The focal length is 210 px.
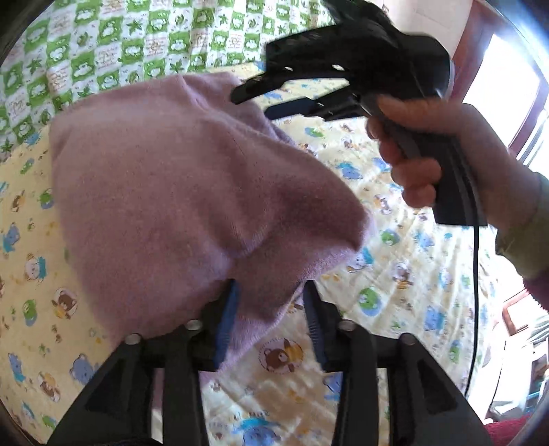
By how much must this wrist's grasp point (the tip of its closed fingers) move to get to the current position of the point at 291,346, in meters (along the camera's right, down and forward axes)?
(0.016, 0.058, 0.019)

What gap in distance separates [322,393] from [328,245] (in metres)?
0.12

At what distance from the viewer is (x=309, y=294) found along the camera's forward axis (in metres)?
0.10

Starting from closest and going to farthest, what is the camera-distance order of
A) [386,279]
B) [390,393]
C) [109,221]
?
[390,393] → [109,221] → [386,279]

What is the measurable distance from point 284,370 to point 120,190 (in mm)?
170

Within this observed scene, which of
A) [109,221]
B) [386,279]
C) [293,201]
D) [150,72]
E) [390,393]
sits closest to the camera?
[390,393]

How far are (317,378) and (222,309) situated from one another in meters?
0.11

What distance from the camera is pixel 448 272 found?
0.20m

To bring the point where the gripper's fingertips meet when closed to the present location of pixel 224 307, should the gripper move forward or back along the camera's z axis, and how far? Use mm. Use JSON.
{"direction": "back", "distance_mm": 44}

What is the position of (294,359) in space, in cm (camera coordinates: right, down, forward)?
(1.8, 10.3, 14.4)

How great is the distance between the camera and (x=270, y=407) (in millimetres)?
122

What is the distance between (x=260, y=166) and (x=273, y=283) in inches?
2.82

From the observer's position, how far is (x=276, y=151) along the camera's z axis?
13.4cm

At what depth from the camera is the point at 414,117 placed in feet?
0.26

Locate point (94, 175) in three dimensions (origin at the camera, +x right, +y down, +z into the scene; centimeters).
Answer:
(-10.9, -3.3, 9.2)

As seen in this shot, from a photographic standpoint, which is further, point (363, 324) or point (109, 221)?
point (363, 324)

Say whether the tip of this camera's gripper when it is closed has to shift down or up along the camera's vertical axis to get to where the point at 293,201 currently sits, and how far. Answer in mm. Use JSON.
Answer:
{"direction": "up", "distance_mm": 52}

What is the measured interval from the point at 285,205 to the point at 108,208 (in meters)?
0.10

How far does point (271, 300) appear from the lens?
0.391ft

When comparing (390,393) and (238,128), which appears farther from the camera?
(238,128)

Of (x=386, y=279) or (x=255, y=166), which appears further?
(x=386, y=279)

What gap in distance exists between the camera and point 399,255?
19.8 centimetres

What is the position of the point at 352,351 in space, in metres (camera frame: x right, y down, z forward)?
(0.027, 0.040, 0.058)

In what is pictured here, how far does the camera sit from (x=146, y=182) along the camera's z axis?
0.10 metres

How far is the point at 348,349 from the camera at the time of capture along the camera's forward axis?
2.47 inches

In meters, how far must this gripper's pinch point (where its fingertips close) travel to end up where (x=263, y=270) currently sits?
0.02

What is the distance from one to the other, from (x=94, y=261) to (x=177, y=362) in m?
0.07
